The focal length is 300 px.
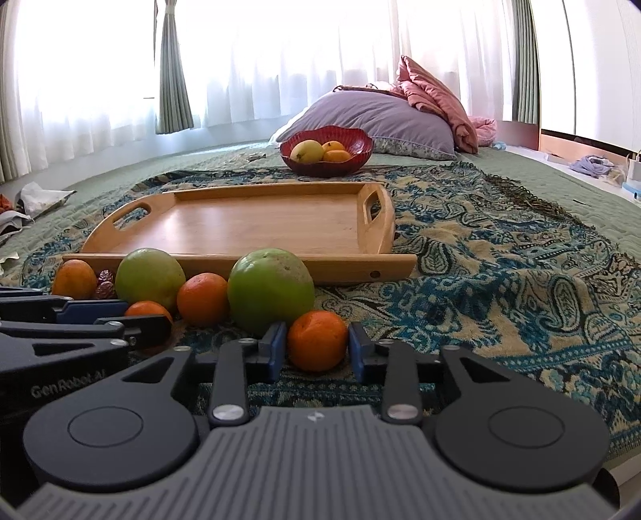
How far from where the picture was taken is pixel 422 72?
1.037 meters

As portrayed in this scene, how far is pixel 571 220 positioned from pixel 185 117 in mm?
1928

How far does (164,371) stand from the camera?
0.246 feet

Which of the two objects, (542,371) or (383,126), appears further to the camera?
(383,126)

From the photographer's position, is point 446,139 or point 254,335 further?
point 446,139

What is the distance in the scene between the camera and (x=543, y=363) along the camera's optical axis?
13.1 centimetres

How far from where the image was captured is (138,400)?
5.4 cm

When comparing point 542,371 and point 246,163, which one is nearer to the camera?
point 542,371

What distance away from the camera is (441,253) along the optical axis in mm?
249

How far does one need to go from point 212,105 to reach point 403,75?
1.205 m

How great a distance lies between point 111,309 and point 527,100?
1965mm

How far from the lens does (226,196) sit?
1.514ft

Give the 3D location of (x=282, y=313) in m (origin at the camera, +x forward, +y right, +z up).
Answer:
(0.170, -0.021, -0.033)

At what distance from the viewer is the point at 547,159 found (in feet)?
3.103

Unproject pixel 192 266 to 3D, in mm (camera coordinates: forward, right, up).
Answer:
(233, -104, -9)

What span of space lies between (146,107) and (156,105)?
6.8 cm

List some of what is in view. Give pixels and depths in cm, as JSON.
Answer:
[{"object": "red bowl", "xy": [327, 166], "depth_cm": 59.5}, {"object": "empty wooden tray", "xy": [248, 224], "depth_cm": 34.5}]

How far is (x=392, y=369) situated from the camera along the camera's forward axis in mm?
78
